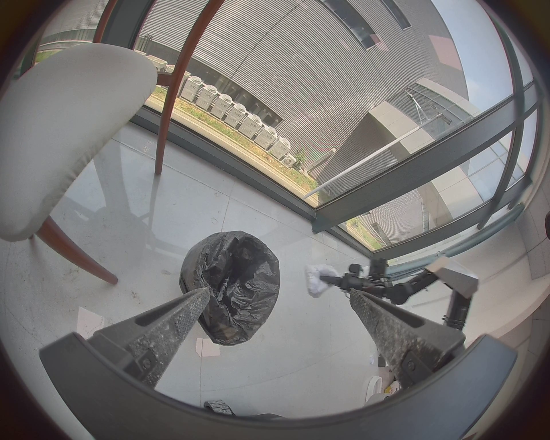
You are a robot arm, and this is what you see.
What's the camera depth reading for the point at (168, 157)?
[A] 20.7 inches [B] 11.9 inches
[A]

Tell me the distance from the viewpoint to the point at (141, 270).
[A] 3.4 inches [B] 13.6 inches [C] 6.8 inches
[B]

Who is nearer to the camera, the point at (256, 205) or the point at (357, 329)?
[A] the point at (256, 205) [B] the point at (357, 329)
[A]

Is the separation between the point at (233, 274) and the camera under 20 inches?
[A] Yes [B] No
[A]

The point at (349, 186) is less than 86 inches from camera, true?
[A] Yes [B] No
[A]

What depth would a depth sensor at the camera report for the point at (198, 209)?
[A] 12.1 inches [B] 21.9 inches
[B]

